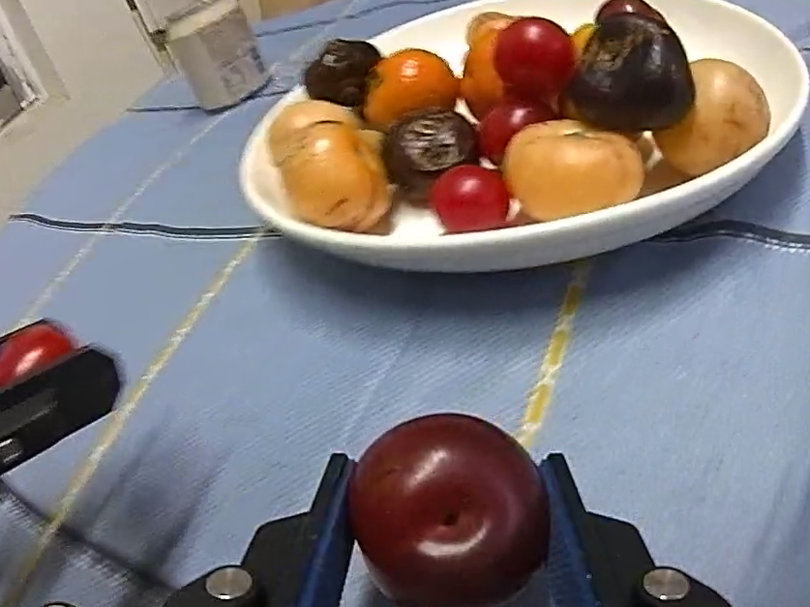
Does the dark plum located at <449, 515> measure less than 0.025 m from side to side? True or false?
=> False.
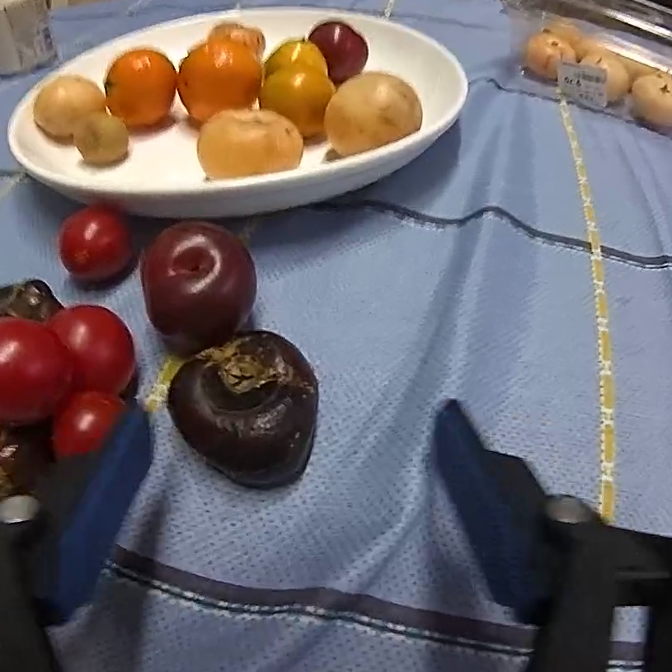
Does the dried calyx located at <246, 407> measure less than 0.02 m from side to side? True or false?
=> False.
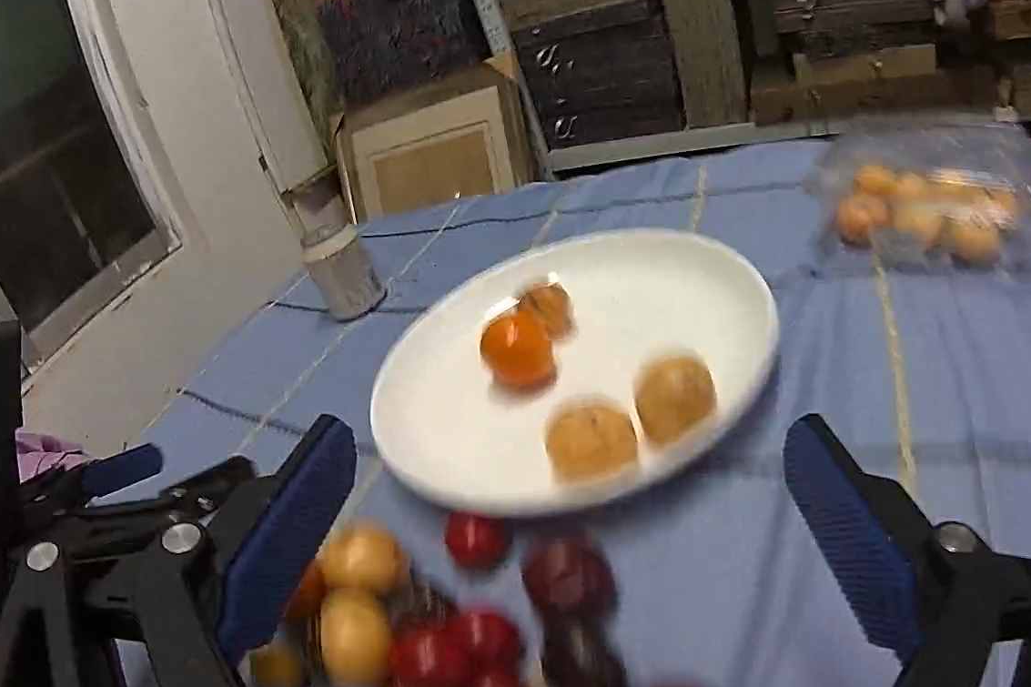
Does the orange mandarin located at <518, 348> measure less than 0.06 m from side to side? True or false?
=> True.
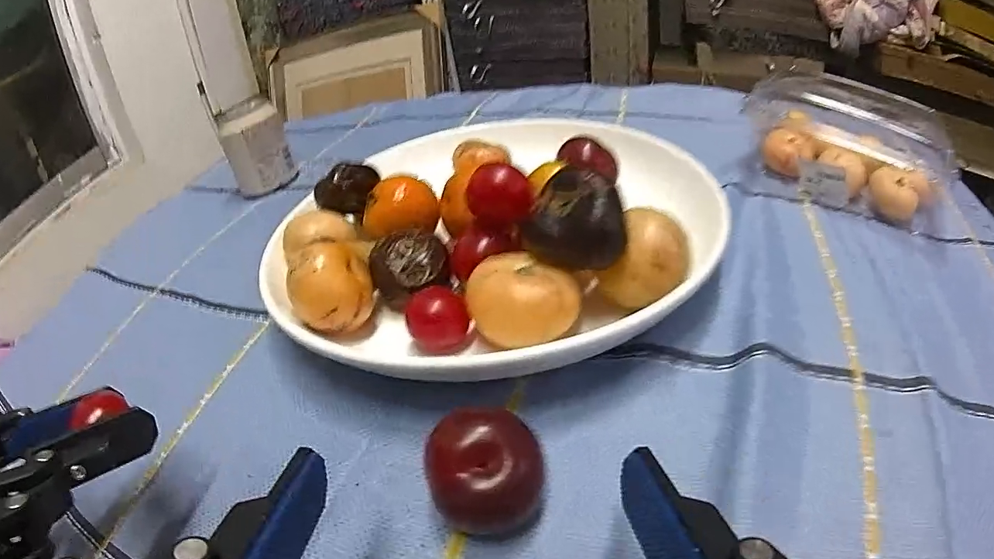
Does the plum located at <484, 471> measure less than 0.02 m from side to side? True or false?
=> False.
